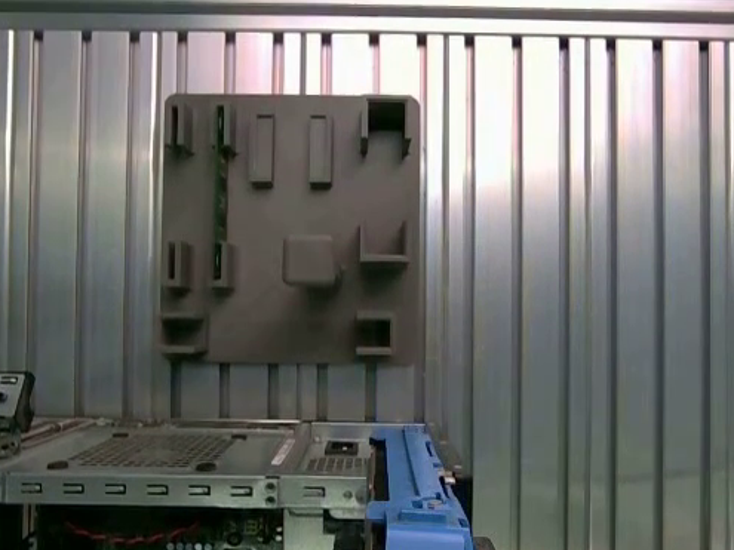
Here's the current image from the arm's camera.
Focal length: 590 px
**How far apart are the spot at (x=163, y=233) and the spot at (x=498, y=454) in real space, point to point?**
Best guess: 32.5 centimetres.

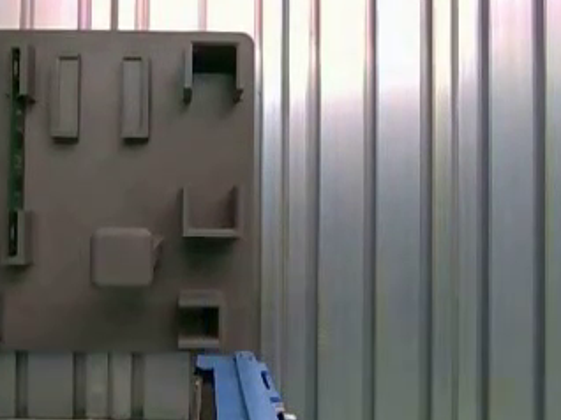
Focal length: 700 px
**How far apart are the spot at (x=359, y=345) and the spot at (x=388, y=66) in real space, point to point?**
Best guess: 19.5 centimetres.

